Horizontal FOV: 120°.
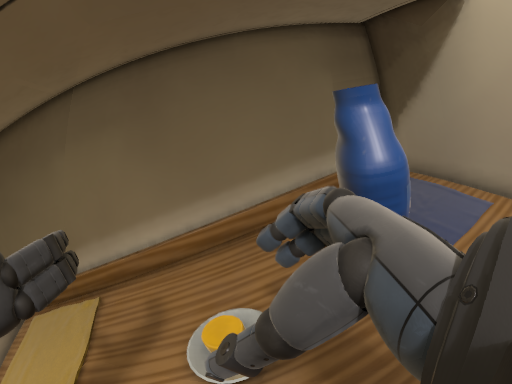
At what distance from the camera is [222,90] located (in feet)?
1.428

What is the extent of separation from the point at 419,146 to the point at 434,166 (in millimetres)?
63

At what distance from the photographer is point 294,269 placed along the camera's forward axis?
1.174 ft

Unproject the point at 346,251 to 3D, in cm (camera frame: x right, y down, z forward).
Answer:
(2.8, 1.8, 7.0)

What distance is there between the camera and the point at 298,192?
52.2cm

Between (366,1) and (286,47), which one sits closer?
(366,1)

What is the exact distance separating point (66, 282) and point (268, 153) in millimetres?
426

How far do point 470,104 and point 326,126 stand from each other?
1.076ft

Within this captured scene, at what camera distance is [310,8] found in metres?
0.353

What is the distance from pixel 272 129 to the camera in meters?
0.485

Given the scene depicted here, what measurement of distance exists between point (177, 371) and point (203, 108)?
42.2cm

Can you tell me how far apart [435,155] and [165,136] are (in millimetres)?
592

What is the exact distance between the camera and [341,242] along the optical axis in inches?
3.35

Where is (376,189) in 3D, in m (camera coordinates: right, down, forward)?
(0.094, -0.002, 0.175)

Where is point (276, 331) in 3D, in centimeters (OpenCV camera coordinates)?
(0.7, 4.9, 7.6)

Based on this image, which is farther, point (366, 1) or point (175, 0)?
point (366, 1)

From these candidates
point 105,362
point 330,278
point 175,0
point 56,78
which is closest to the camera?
point 330,278

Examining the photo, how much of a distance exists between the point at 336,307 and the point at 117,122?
455mm

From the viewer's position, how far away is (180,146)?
43.6cm

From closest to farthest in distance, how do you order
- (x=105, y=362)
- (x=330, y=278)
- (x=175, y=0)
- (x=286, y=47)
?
1. (x=330, y=278)
2. (x=175, y=0)
3. (x=105, y=362)
4. (x=286, y=47)

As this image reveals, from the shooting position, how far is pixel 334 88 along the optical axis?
1.664ft

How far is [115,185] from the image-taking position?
412 millimetres

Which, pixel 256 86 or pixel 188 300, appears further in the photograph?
pixel 256 86
